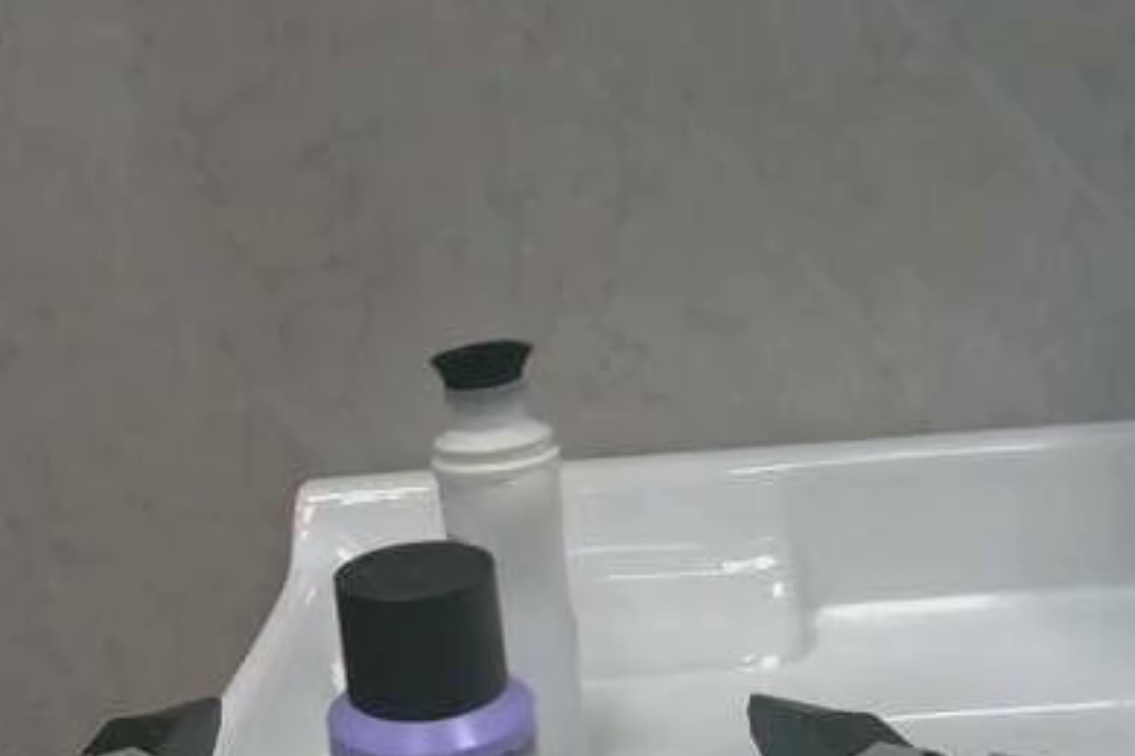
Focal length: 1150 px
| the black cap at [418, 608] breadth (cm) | 3 |
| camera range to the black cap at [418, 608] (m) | 0.23 |
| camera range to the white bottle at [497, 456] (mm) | 346 |
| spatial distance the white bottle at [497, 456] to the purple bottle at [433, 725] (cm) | 13 |
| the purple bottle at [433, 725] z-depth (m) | 0.23 |
